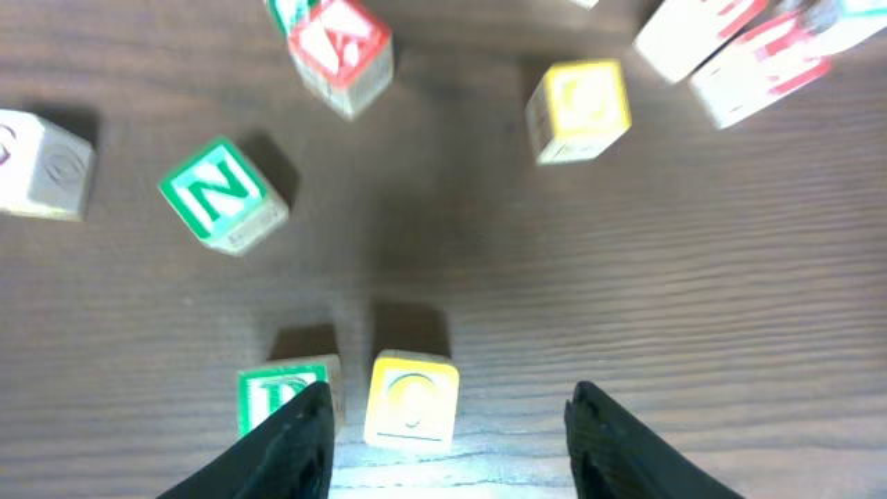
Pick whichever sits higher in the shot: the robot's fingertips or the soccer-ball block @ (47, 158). In the shot, the soccer-ball block @ (47, 158) appears higher than the robot's fingertips.
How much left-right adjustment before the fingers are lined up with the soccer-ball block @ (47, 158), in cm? The left-right offset of the soccer-ball block @ (47, 158) with respect to the end effector is 14.6 cm to the left.
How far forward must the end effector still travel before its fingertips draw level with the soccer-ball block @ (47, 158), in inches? The fingertips would draw level with the soccer-ball block @ (47, 158) after a forward move of 3.5 in.
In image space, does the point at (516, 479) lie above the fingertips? No.
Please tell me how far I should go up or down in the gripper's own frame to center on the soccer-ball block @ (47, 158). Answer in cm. The gripper's vertical error to the soccer-ball block @ (47, 158), expressed in its own frame, is 3.0 cm up.
